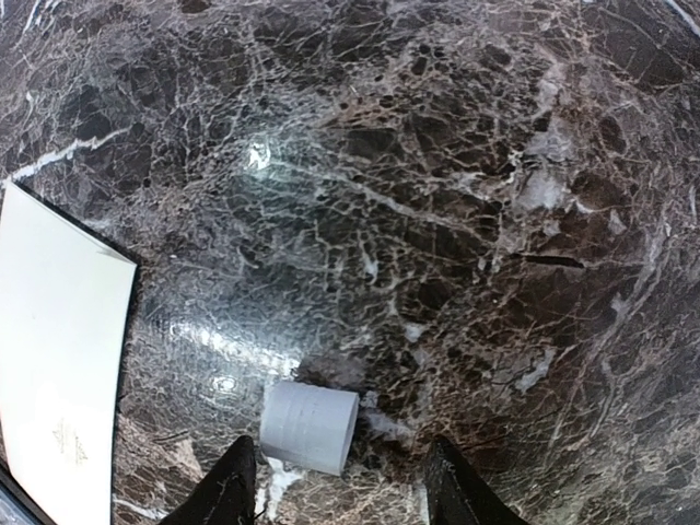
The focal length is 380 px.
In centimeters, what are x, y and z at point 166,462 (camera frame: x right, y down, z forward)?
(-7.1, 8.1, 12.8)

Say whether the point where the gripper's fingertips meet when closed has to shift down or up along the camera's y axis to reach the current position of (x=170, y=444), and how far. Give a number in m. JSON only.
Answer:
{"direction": "down", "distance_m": 0.020}

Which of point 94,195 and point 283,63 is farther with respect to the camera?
point 94,195

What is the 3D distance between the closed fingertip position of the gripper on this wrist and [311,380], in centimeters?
2.4

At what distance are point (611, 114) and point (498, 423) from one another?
95 millimetres

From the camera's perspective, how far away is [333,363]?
10.6cm

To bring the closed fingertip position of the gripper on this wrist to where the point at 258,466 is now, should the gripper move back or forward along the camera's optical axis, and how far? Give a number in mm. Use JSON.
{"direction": "forward", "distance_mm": 23}

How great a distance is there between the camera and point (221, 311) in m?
0.113

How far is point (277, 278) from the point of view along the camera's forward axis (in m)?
0.108

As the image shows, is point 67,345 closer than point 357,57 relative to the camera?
No

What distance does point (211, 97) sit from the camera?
107 mm

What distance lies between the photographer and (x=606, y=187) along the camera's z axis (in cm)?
8.3

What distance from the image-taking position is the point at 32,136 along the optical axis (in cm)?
13.2

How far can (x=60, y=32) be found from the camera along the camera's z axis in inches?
4.86

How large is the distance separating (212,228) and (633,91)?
13.5 cm

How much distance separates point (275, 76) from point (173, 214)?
0.055m

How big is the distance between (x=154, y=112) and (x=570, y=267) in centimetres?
14.0

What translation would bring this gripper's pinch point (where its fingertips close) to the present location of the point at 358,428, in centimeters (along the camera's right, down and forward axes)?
(0.5, -0.2, 1.3)

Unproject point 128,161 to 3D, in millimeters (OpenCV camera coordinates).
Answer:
(-76, -37, 117)

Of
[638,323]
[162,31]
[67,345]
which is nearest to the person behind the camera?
[638,323]

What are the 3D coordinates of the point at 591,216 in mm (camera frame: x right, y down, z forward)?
(68, -13, 85)

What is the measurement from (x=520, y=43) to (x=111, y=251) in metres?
0.151

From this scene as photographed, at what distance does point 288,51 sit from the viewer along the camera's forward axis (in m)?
0.100

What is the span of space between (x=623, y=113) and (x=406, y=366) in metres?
0.097

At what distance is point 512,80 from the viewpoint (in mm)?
87

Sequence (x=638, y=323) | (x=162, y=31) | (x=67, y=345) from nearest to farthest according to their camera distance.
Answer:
1. (x=638, y=323)
2. (x=162, y=31)
3. (x=67, y=345)
